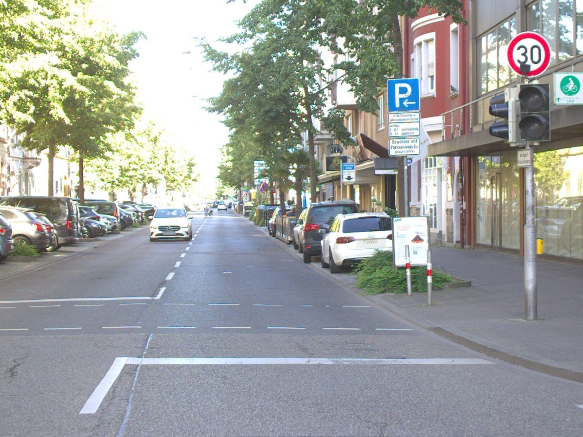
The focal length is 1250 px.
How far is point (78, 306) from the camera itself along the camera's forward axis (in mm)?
19861

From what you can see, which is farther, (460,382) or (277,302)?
(277,302)

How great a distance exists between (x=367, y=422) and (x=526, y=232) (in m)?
24.0

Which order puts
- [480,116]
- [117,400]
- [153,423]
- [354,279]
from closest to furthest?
[153,423] → [117,400] → [354,279] → [480,116]

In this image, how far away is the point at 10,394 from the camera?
10.4 meters

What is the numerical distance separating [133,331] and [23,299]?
675 cm

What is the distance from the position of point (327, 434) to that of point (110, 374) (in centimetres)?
366

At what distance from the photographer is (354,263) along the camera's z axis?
2907cm

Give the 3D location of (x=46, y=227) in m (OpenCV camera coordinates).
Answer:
(-7.67, 0.28, 39.13)

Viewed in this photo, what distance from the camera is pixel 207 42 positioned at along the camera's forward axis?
46989 mm

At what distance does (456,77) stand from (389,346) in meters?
28.0

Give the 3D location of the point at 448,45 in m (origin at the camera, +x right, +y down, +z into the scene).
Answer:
(5.27, -5.77, 41.86)

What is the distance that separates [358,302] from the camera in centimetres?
2152

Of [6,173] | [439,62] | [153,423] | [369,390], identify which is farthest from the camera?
[6,173]

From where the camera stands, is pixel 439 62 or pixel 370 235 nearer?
pixel 370 235

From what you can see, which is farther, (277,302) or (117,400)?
(277,302)

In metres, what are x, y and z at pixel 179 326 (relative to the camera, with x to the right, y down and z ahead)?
(-1.48, 1.42, 16.47)

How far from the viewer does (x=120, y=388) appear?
35.1 feet

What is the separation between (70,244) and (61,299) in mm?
24468

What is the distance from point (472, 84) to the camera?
1504 inches

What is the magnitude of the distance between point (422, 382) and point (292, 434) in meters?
2.88

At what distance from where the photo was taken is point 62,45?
35.8 metres

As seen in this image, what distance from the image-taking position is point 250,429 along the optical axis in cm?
883
